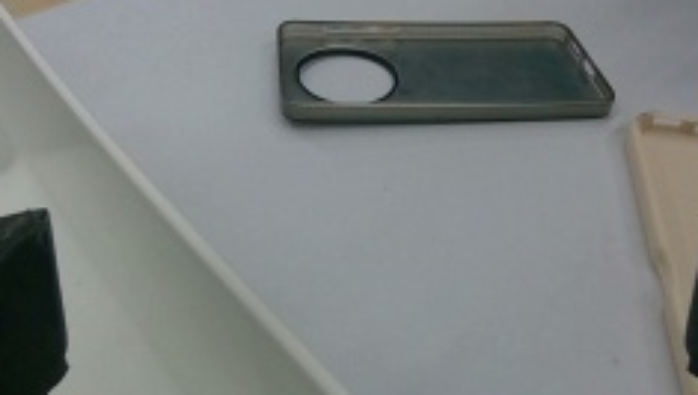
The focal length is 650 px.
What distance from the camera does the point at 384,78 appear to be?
1.129ft

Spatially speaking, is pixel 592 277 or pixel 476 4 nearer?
pixel 592 277

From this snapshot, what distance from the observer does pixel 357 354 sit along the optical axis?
22.1 cm

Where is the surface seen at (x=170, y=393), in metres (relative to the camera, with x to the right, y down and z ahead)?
(-0.057, 0.062, 0.204)

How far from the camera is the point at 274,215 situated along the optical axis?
0.27m

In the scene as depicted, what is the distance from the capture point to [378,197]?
0.911 ft

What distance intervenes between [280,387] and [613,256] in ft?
0.59

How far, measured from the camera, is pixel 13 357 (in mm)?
74

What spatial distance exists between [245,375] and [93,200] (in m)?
0.08

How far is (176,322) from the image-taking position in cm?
16.7

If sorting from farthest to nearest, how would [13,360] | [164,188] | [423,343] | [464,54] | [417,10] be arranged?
[417,10], [464,54], [164,188], [423,343], [13,360]

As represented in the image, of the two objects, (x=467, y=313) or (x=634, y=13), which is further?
(x=634, y=13)

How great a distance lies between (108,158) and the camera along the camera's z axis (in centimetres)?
14.9

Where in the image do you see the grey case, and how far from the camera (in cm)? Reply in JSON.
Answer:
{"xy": [438, 69], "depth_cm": 34.8}

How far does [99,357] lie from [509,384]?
0.447 feet

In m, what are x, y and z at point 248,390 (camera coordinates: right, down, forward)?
(-0.023, 0.043, 0.143)

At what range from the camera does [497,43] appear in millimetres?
370

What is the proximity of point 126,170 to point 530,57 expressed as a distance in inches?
10.83
